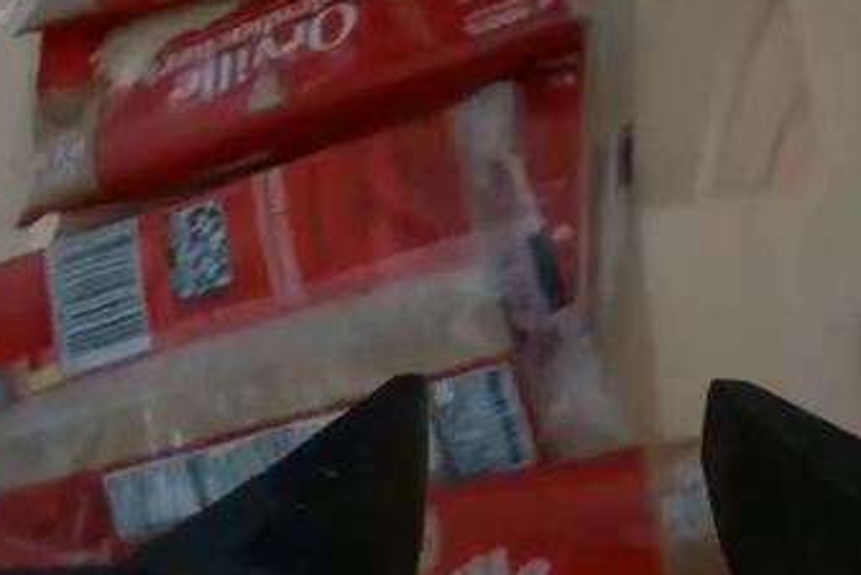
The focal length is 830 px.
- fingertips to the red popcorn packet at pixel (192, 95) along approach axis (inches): 5.0
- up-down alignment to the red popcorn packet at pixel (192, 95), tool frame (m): up 0.025
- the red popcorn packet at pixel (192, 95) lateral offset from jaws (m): left 0.093
